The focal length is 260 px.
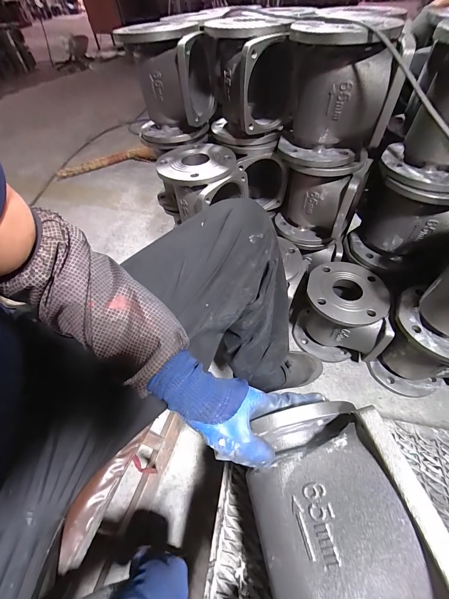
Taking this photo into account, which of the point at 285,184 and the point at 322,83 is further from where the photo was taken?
the point at 285,184

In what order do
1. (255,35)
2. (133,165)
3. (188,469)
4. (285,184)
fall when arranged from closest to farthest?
(255,35), (188,469), (285,184), (133,165)

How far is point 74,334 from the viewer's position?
0.272 metres

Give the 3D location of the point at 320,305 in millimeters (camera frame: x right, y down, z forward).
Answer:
(209, 13, 560)

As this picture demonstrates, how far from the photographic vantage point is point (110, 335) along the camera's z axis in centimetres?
26.2

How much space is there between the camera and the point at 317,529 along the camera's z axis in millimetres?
221

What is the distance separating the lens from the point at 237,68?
20.04 inches

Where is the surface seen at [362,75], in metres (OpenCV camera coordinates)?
(0.223, -0.361, 0.417)

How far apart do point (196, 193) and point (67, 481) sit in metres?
0.518

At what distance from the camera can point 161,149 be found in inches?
26.49

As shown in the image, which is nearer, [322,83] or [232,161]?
[322,83]

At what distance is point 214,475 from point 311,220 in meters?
0.630

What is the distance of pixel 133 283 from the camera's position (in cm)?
28.3

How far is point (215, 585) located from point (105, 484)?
0.182m

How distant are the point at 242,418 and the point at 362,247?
0.560m

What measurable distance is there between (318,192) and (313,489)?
55.4 centimetres

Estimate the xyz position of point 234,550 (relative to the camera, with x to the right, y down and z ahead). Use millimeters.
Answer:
(13, 322, 331)

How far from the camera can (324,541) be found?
0.704ft

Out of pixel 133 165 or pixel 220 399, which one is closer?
pixel 220 399

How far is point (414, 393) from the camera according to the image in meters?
0.618

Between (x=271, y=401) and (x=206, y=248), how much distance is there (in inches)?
7.75

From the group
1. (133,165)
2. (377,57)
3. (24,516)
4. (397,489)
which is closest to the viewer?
(397,489)

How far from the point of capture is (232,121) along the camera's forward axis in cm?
59.9
